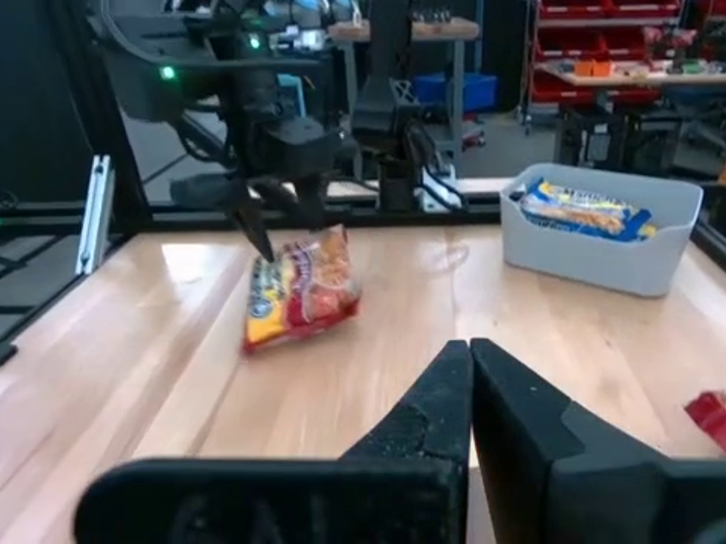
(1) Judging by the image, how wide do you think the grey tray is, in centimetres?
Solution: 17.9 centimetres
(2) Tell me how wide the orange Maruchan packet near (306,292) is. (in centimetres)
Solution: 9.7 centimetres
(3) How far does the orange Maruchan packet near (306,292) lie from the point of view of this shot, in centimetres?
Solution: 43.9 centimetres
